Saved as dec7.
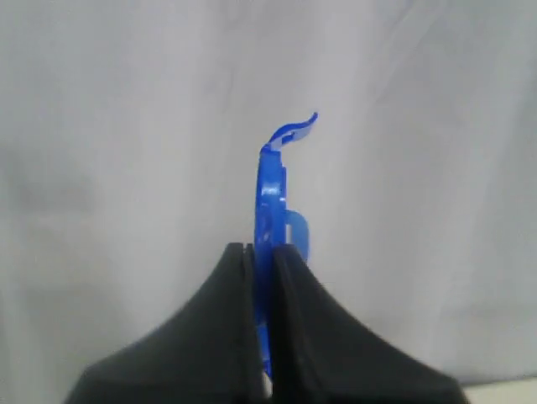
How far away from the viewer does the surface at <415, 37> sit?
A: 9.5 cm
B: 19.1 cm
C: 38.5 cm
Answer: C
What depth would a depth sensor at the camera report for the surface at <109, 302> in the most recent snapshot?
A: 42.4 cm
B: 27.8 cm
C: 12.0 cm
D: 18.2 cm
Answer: A
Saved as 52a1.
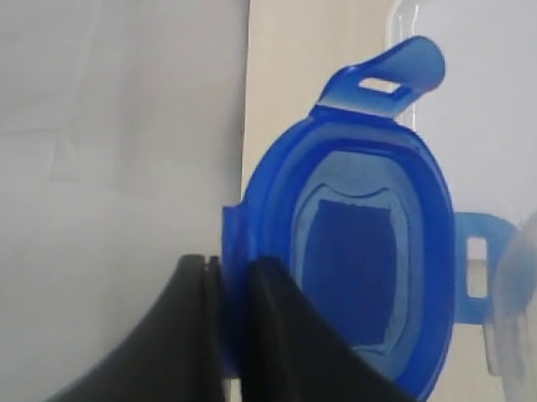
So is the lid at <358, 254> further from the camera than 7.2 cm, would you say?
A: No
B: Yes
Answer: B
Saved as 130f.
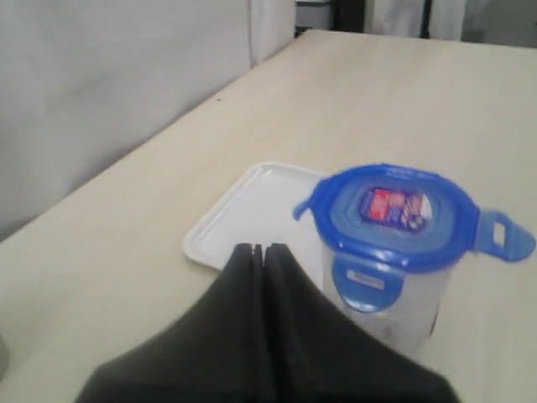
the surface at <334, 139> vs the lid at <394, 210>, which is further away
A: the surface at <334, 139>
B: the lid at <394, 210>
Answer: A
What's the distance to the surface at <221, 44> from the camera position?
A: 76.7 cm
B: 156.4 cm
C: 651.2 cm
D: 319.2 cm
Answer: A
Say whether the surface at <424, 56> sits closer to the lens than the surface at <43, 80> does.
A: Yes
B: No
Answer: B
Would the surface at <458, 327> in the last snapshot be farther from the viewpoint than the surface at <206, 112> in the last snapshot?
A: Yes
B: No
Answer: B
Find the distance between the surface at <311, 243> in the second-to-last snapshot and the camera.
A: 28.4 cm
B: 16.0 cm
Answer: B
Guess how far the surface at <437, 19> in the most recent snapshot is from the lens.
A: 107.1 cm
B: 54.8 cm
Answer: A
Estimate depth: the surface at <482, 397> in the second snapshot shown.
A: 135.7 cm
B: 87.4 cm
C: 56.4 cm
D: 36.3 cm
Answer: D
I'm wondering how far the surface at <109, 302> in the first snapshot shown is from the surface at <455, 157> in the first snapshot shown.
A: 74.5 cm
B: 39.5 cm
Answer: B
